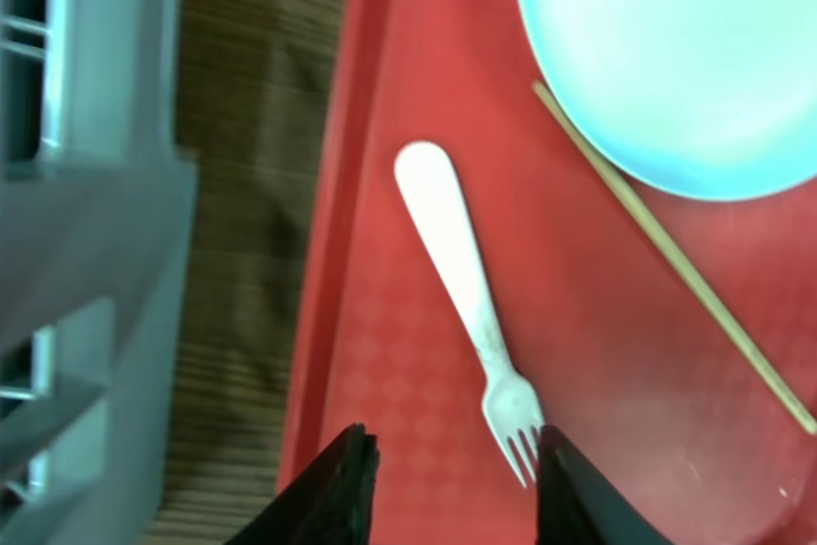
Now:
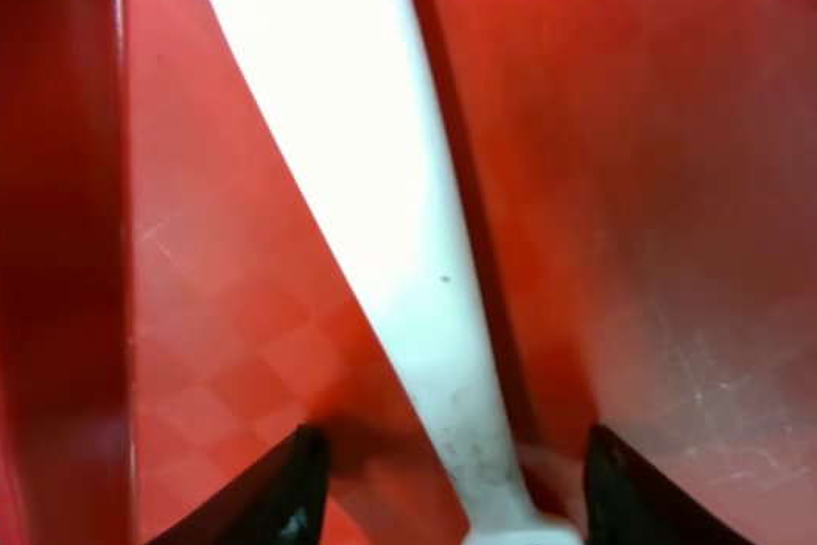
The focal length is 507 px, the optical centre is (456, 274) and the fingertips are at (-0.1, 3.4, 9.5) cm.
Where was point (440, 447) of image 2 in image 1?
[471, 333]
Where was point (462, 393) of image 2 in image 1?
[482, 309]
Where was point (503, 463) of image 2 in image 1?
[498, 341]
